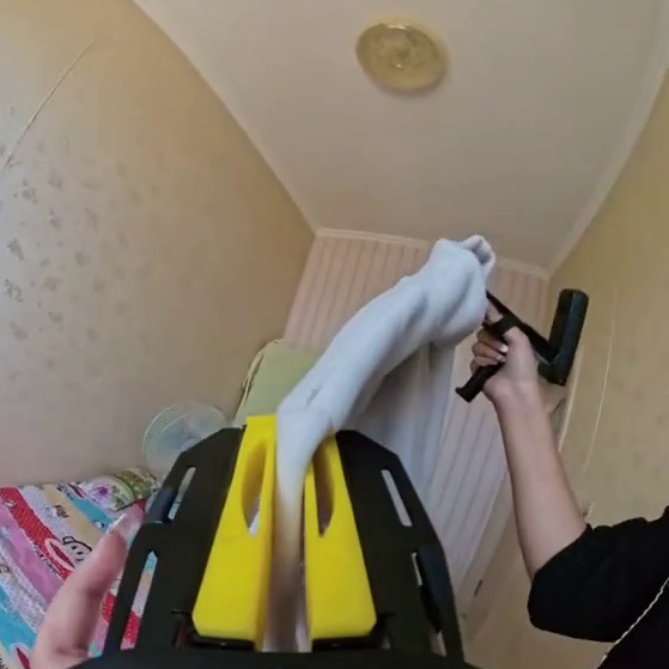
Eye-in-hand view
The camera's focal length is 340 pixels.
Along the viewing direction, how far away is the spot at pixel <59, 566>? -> 2.5 ft
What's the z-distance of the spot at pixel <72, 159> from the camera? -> 3.9 ft
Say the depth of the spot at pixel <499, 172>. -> 7.0 ft
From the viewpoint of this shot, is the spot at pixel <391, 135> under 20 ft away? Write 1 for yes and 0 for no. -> 1
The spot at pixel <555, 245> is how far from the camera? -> 8.7 ft
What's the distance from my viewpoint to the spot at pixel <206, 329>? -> 7.5 ft
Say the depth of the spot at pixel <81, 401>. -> 4.7 ft
